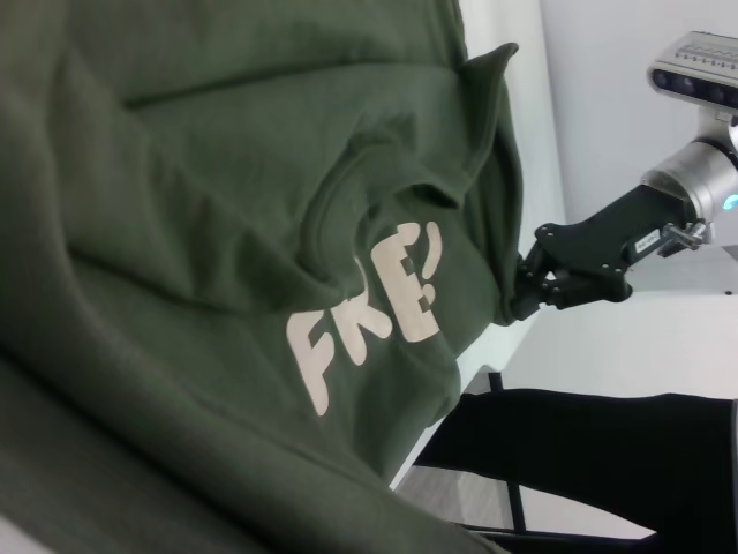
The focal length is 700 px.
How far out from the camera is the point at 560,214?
851 mm

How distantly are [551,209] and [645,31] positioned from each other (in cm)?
22.6

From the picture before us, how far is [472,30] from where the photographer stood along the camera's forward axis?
1.846 feet

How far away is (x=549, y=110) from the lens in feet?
2.756

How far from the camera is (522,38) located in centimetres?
73.9

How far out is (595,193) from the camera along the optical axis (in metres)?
0.872

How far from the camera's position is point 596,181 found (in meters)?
0.867

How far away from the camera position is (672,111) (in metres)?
0.812

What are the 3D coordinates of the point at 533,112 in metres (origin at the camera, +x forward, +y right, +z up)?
(0.754, 0.184, 0.180)

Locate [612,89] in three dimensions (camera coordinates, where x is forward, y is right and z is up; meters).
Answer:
(0.832, 0.296, 0.225)

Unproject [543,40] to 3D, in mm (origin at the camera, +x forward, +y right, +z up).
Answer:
(848, 218, 288)

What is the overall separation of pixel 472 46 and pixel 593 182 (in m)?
0.371

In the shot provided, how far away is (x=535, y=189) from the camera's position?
72.8 cm

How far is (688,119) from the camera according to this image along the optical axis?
80.7 cm
